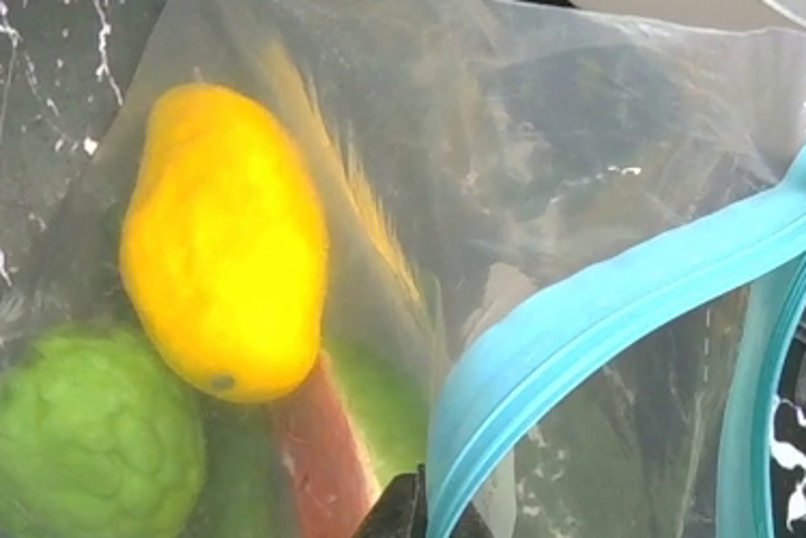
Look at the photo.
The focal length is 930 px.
The yellow fruit at [222, 250] is at a depth of 26.8 cm.
The yellow fruit at [222, 250] is roughly 6.3 cm across.
From the lens, the green bumpy fruit at [76, 437] is about 27.4 cm away.
